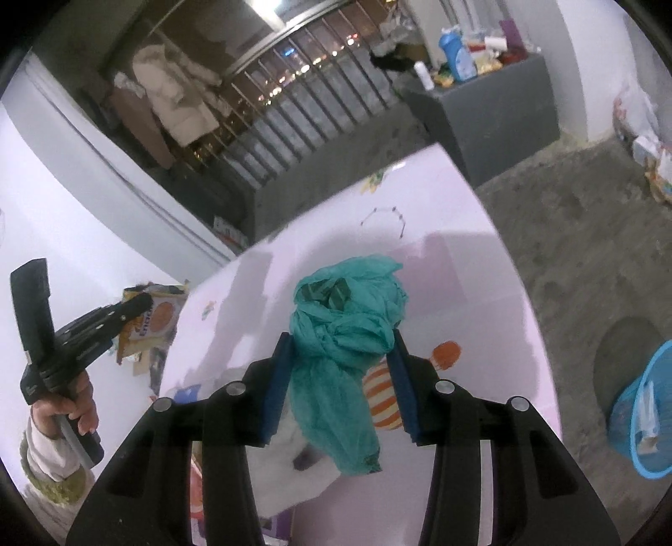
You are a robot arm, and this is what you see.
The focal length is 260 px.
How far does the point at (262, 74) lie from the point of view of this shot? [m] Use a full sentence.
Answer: Seen from the camera, the point at (262, 74) lies at a depth of 1.56m.
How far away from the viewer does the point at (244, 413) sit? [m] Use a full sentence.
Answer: The image puts the point at (244, 413) at a depth of 0.07m.
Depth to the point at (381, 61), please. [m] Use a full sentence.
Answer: From the viewpoint of this photo, the point at (381, 61) is 1.18m away.
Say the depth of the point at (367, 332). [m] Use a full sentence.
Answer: The point at (367, 332) appears at a camera distance of 0.11m.
